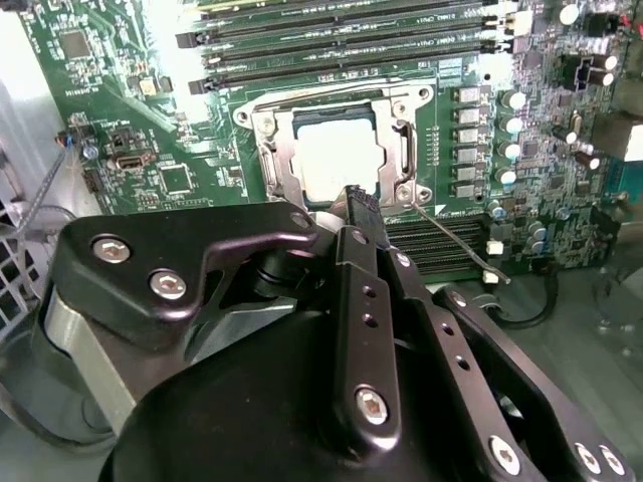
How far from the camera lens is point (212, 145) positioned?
216mm

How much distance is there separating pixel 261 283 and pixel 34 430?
0.519 feet

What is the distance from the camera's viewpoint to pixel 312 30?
0.610ft

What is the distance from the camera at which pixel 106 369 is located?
0.226ft

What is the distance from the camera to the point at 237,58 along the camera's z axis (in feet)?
0.629

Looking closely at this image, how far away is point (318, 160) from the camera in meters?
0.211

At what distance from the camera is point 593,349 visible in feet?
0.648

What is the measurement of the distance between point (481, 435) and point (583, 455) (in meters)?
0.029

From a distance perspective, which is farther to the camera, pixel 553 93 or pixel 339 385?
pixel 553 93

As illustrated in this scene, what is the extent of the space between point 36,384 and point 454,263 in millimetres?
251

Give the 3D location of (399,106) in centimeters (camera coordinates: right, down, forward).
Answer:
(4.0, -6.6, 20.0)

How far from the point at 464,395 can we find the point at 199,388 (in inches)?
1.96

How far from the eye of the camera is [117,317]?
7.0 centimetres

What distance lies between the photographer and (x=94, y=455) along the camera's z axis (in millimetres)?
182

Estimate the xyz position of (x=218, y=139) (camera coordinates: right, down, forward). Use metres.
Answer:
(-0.055, -0.053, 0.214)

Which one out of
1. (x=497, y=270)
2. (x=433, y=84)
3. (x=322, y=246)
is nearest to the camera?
(x=322, y=246)

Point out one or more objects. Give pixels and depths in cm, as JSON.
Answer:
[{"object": "cpu cover", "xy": [278, 161], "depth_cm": 21.3}]

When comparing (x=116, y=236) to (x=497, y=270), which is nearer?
(x=116, y=236)
